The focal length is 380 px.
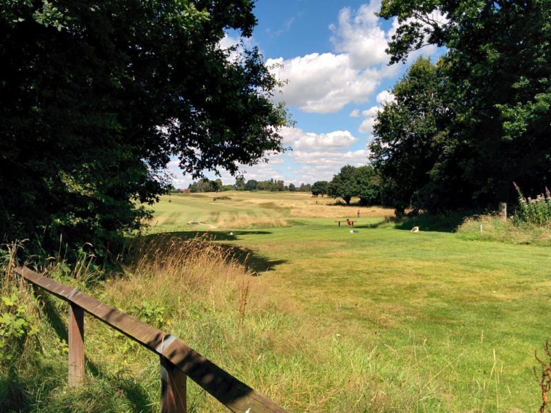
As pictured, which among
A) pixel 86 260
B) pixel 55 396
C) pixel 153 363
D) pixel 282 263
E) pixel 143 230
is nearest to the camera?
pixel 55 396

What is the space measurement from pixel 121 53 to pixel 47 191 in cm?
299

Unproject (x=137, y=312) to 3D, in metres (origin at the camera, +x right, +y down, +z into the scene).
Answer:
(-1.93, 1.49, 5.25)

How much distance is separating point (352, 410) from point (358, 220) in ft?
143

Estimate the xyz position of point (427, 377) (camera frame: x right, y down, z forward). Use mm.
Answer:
(1709, 1926, 4223)

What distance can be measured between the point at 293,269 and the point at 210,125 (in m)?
5.41

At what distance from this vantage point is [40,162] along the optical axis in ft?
19.0

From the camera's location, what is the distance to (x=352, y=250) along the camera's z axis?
53.2 ft

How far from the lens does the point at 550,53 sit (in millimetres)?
18484

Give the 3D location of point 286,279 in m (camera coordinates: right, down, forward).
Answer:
(0.30, 2.07, 10.67)

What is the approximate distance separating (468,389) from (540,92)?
20180 mm

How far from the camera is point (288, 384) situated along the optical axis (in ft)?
11.8

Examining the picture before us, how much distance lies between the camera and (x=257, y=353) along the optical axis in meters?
4.17

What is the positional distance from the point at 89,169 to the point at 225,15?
26.9 ft

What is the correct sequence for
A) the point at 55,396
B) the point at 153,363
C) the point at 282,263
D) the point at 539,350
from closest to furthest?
the point at 55,396, the point at 153,363, the point at 539,350, the point at 282,263

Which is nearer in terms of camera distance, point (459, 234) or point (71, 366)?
point (71, 366)

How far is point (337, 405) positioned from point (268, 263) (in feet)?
33.4

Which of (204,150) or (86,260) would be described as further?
(204,150)

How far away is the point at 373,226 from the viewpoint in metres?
34.0

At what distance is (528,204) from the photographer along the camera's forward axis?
58.1 feet

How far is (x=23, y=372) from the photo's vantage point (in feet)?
12.4

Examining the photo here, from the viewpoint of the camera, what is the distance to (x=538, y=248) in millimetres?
14781

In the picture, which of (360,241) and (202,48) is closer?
(202,48)
